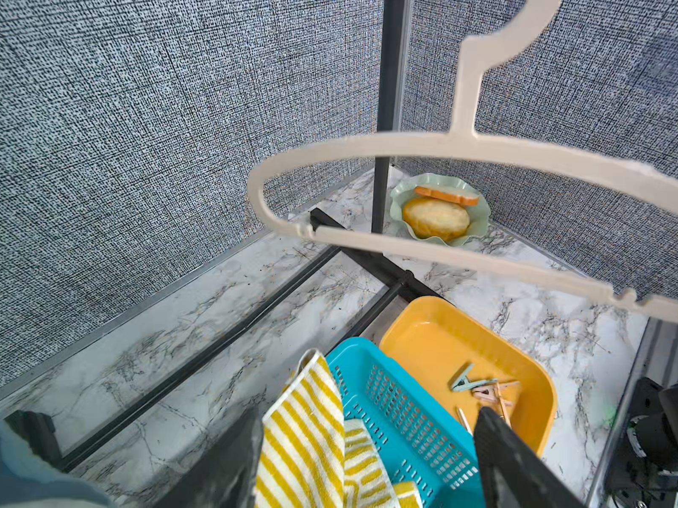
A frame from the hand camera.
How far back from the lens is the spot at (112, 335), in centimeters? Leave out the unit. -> 51.9
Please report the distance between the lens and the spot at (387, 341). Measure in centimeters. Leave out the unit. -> 44.0
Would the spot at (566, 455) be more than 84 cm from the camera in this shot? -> No
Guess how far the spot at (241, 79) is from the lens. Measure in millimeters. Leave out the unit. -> 508
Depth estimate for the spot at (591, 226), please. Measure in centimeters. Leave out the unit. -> 55.1
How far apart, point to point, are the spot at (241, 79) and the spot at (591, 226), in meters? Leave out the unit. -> 0.733
